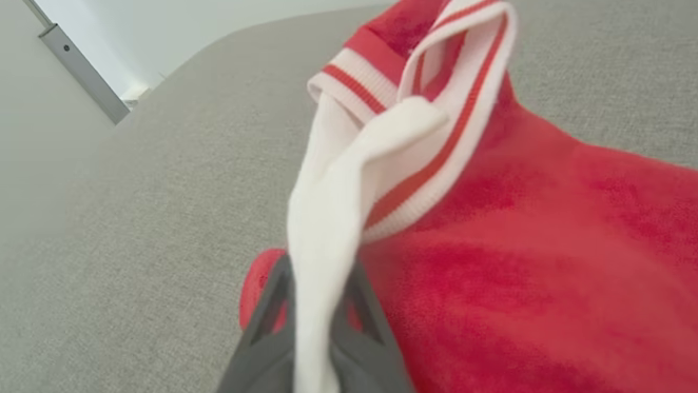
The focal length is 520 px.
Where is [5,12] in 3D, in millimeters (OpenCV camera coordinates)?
(-638, -343, 972)

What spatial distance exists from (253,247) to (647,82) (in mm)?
205

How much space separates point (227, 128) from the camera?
415 millimetres

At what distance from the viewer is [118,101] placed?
1.15 meters

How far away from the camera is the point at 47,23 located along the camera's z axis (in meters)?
1.04

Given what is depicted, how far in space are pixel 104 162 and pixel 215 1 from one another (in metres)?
0.41

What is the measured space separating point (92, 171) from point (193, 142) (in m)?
0.15

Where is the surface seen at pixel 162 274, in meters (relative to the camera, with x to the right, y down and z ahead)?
(-0.111, 0.046, 0.302)

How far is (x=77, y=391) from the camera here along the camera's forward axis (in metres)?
0.27

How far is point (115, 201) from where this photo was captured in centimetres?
41.4

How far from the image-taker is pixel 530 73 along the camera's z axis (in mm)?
282

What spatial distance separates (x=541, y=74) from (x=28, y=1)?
106.5 cm

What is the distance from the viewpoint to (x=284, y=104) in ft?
1.31

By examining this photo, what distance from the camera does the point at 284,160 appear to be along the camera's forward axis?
0.33m

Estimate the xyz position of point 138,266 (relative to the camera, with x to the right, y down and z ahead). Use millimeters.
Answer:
(-134, 44, 322)

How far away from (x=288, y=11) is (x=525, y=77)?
1.729ft

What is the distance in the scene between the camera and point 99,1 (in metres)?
0.96

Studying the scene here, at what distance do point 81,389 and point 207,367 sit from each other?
0.301ft
